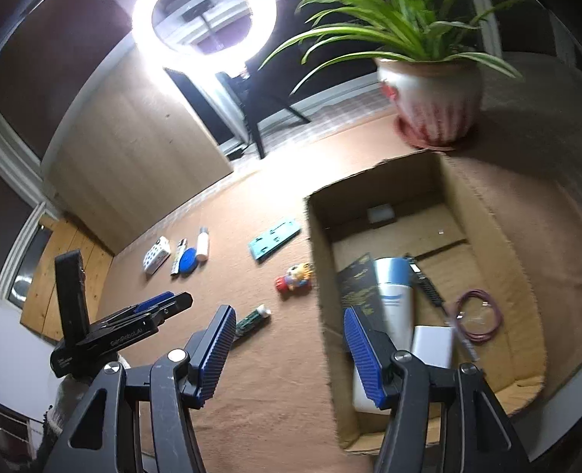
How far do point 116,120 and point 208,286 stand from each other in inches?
18.84

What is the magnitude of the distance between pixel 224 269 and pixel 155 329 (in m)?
0.189

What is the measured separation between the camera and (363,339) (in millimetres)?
85

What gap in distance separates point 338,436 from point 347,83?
700 millimetres

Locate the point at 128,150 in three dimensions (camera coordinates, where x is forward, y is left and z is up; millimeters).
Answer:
(464, 412, 227)

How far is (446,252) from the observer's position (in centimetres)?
21.2

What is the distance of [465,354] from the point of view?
0.147m

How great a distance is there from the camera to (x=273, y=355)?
0.243 metres

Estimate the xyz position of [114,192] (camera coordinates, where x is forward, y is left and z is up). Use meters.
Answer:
(0.532, 0.511, 0.135)

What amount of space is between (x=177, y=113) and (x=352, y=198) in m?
0.432

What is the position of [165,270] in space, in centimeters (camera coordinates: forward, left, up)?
(44.6, 26.8, -7.0)

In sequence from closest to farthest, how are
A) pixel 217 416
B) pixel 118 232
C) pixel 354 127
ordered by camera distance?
pixel 217 416 → pixel 354 127 → pixel 118 232

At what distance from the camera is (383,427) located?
14.7cm

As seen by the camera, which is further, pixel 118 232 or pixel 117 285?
pixel 118 232

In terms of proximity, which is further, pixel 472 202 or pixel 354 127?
pixel 354 127

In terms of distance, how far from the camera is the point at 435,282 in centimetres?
20.2

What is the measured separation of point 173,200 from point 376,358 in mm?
628

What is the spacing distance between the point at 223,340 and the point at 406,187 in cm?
25.8

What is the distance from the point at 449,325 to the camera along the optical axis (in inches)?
6.74

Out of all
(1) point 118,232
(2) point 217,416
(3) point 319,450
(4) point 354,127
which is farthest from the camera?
(1) point 118,232

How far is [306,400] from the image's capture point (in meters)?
0.197

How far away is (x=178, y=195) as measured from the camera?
56.7 centimetres

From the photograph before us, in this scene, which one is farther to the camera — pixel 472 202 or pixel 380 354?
pixel 472 202
